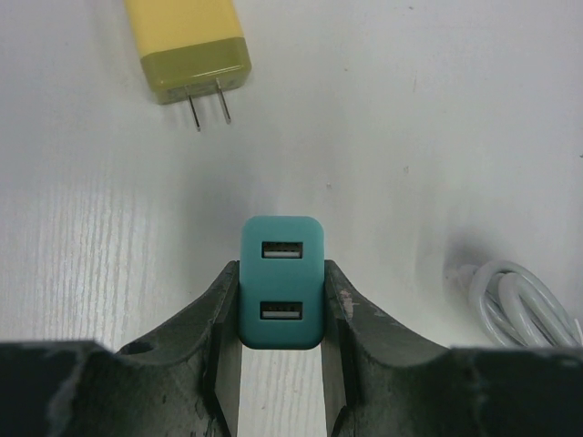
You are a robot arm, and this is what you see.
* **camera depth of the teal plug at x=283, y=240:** 11.6 centimeters.
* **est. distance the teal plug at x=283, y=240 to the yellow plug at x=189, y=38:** 8.7 centimeters.
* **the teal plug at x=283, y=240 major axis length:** 3.8 centimeters.
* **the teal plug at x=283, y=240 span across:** 2.4 centimeters.
